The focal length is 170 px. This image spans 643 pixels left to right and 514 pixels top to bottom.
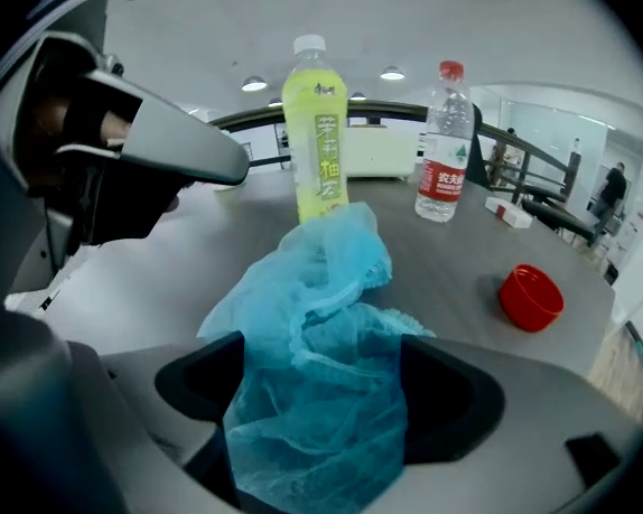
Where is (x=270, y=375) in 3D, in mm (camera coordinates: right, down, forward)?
(-25, 58, 72)

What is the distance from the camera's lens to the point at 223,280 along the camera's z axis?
0.165m

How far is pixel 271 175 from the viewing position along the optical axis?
1.754 ft

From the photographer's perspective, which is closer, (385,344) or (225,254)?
(385,344)

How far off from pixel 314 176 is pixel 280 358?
157 millimetres

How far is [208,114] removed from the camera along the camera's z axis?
307.6 cm

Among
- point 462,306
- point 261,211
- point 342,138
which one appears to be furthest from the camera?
point 261,211

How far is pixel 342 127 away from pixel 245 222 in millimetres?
207

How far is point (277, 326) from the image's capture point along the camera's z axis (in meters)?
0.076

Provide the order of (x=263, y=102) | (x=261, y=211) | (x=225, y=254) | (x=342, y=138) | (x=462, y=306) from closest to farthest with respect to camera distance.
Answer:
(x=462, y=306), (x=342, y=138), (x=225, y=254), (x=261, y=211), (x=263, y=102)

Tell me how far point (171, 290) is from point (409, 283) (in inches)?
9.88

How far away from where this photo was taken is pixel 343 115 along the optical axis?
0.131m

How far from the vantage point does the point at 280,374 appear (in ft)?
0.234

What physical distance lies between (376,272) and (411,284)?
0.062 meters

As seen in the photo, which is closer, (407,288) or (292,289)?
(292,289)

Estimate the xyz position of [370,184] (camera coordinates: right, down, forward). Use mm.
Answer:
(122, -182, 395)

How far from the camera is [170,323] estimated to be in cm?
12.2

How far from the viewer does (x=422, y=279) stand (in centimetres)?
15.0

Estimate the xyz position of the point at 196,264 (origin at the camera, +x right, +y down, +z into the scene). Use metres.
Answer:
(-0.157, 0.011, 0.187)

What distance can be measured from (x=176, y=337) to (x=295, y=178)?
0.636 ft

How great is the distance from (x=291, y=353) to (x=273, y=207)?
11.13 inches

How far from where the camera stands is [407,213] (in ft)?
0.862

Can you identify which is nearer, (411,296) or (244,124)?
(411,296)
